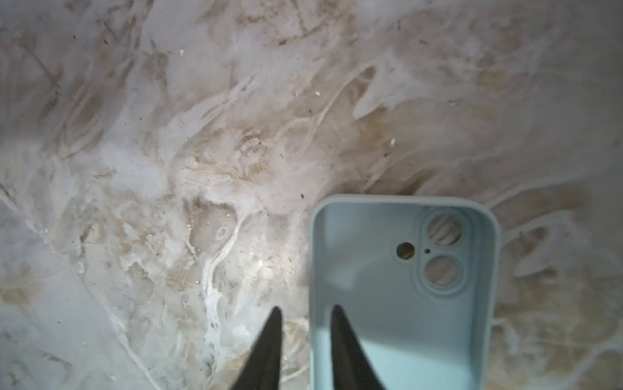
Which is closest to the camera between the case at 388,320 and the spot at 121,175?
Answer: case at 388,320
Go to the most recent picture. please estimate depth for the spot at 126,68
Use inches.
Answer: 4.9
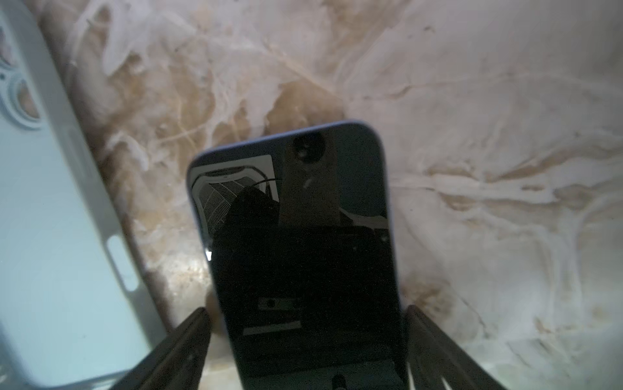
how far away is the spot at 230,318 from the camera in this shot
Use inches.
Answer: 3.5
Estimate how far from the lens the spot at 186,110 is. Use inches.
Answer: 3.3
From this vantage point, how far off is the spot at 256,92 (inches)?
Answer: 3.2
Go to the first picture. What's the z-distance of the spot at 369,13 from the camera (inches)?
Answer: 3.7
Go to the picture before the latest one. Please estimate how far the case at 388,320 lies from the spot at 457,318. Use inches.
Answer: 1.2
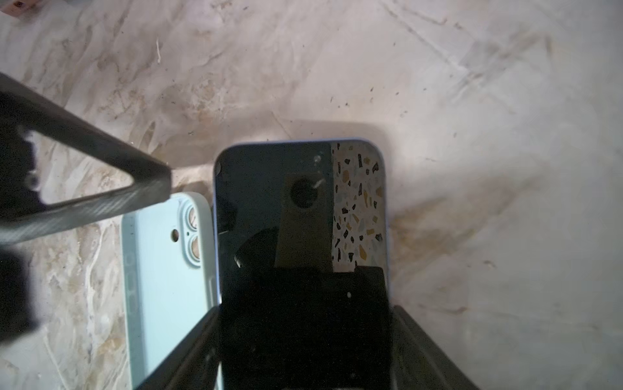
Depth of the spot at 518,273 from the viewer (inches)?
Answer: 3.2
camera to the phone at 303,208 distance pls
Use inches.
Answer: 3.4
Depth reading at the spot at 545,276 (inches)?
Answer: 3.1
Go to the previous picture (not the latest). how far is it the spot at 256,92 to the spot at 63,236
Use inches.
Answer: 3.9
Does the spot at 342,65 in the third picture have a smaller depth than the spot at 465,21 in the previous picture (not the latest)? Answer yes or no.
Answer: no
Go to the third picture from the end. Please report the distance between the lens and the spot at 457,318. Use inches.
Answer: 3.9
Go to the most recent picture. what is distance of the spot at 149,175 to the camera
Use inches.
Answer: 3.6
